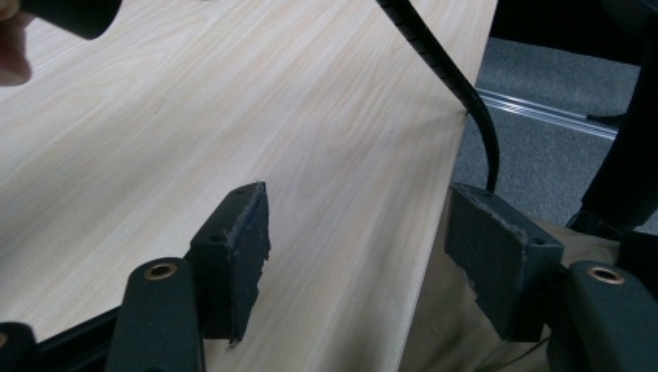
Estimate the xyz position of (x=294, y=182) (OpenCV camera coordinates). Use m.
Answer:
(-0.019, -0.002, 0.187)

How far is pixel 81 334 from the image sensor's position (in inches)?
2.42

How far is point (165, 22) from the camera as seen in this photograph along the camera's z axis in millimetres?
292

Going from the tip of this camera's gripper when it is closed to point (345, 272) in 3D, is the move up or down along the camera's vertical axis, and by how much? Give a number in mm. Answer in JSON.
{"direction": "down", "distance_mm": 32}

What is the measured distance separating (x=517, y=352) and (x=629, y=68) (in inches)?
68.30

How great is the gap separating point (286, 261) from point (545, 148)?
3.977 feet

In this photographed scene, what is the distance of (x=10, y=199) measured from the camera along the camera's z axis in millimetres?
178

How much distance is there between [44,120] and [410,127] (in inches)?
9.26

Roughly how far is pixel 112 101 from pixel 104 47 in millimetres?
75

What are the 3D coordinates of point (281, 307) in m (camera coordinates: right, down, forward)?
(-0.021, 0.052, 0.145)

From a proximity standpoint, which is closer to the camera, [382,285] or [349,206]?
[382,285]

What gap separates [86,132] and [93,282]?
107 mm

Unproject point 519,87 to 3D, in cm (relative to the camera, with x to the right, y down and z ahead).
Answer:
(74.0, -38.5, 130.4)

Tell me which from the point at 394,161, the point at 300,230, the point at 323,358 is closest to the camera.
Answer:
the point at 323,358

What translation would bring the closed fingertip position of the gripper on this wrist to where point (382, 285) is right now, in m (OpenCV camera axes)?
(0.014, 0.038, 0.038)

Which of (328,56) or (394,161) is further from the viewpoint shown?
(328,56)

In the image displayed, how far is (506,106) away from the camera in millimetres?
1236

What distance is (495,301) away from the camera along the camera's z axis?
79 mm

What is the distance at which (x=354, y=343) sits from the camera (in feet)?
0.45

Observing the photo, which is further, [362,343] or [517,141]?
[517,141]

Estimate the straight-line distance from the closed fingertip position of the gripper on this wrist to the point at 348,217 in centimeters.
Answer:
6.1

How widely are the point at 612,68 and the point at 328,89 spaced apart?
5.585ft

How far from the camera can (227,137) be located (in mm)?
208

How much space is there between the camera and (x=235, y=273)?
7.3 cm

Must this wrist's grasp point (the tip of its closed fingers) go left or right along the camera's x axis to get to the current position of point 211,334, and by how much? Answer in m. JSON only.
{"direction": "left", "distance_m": 0.036}

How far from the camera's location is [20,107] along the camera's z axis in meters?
0.22

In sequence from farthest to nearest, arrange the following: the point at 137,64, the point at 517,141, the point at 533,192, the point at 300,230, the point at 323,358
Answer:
the point at 517,141 → the point at 533,192 → the point at 137,64 → the point at 300,230 → the point at 323,358
